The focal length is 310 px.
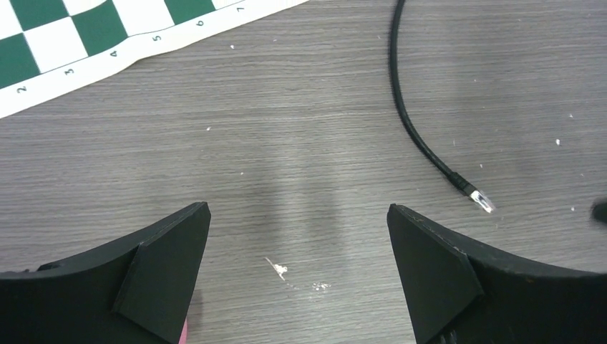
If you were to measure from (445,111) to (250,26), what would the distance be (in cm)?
18.6

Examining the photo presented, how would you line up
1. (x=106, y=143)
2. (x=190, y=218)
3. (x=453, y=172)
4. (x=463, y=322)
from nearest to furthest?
(x=463, y=322) → (x=190, y=218) → (x=106, y=143) → (x=453, y=172)

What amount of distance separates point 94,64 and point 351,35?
21.5cm

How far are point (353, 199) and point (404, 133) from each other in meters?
0.073

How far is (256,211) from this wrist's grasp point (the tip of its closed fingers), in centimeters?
10.8

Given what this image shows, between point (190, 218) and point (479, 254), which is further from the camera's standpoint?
point (190, 218)

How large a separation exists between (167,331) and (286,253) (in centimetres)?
15.0

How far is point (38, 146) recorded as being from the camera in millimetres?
238

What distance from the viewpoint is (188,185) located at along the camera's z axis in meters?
0.247

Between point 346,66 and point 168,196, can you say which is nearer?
point 168,196

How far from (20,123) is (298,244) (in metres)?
0.237

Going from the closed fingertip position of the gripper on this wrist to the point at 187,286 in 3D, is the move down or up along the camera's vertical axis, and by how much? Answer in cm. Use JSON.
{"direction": "down", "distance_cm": 2.7}

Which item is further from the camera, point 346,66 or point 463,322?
point 346,66

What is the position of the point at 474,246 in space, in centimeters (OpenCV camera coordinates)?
(5.1, 2.2, 9.2)

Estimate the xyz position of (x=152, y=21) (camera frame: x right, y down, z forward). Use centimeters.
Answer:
(-12.5, -12.5, 25.4)

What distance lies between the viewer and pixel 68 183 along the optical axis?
0.782 ft

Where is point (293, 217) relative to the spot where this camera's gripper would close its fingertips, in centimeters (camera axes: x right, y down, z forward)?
(-0.5, 1.8, 10.4)

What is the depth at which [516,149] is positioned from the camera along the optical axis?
0.913 ft

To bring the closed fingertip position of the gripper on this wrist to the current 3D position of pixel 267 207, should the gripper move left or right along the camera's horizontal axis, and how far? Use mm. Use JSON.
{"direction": "left", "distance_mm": 26}

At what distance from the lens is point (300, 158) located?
0.258 m

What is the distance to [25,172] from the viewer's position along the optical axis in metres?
0.236

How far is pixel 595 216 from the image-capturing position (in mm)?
259

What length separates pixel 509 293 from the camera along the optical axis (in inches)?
2.50

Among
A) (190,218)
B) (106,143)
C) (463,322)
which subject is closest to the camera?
(463,322)

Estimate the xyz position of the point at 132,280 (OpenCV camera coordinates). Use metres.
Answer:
(-0.046, 0.029, 0.082)

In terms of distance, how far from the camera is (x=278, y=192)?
0.832 ft

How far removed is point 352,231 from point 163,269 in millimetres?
179
